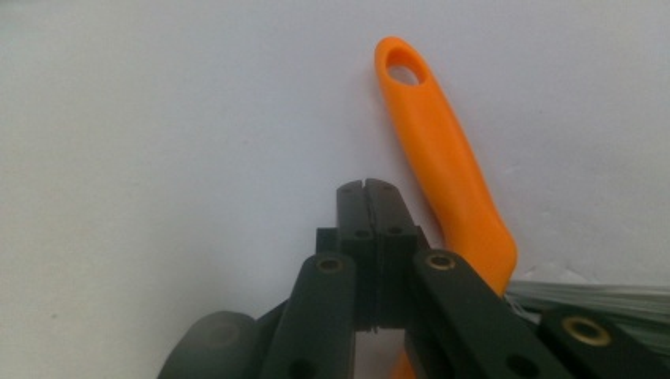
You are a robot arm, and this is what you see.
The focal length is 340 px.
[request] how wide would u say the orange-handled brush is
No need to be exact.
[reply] approximately 2 cm
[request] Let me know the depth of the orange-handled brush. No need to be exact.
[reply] approximately 10 cm
